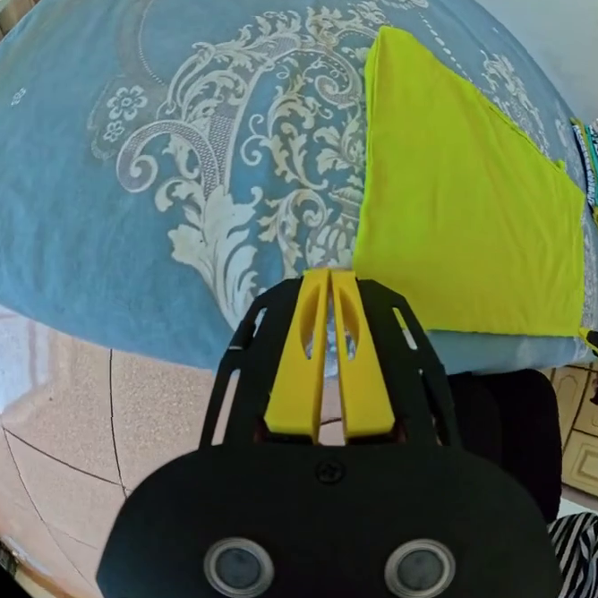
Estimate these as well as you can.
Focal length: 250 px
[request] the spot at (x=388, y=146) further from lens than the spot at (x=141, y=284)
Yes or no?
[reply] Yes
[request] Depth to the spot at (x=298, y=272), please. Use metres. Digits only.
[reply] 0.193
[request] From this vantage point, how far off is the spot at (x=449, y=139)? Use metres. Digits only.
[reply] 0.211
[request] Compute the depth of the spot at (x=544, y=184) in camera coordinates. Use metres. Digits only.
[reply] 0.290
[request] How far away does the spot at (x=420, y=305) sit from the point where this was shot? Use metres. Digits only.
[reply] 0.211
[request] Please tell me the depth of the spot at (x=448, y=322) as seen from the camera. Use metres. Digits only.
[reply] 0.222
